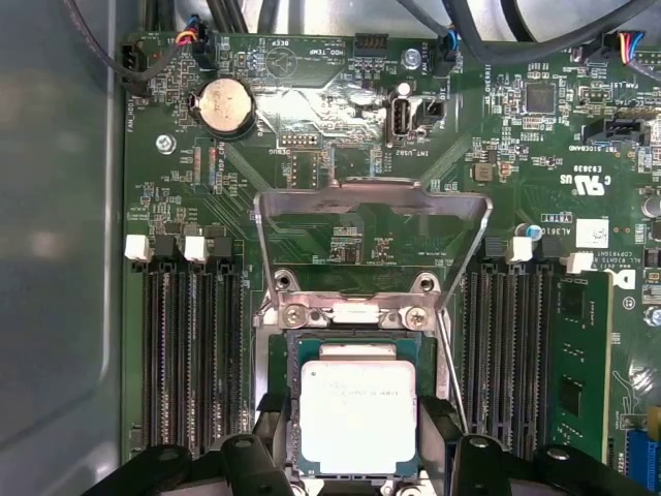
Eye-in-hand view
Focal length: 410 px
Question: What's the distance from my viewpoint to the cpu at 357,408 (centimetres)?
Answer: 15 cm

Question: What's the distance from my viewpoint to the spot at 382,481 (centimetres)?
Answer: 16 cm

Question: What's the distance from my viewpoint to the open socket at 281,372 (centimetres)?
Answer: 16 cm

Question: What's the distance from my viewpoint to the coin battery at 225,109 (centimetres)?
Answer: 15 cm

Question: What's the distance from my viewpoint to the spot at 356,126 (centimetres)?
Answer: 16 cm

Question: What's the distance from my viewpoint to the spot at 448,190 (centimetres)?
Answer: 16 cm

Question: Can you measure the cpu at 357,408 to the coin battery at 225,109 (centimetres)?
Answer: 12 cm

